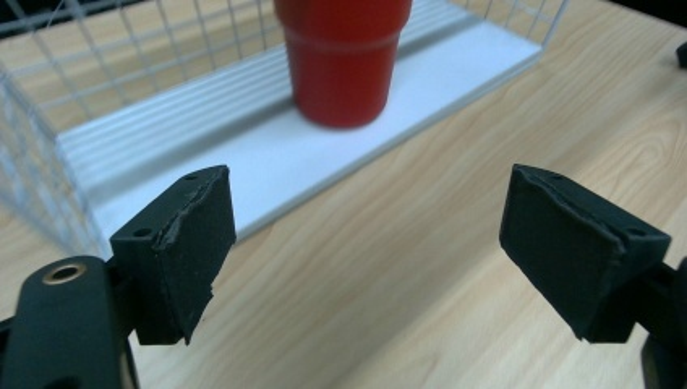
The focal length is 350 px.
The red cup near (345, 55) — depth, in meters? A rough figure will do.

0.22 meters

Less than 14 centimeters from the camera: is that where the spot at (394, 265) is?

No

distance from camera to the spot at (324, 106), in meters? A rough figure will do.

0.25 meters

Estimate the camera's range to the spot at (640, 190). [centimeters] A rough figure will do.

25 centimeters

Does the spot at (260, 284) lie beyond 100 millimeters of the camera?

Yes

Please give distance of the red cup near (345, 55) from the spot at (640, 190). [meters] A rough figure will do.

0.23 meters

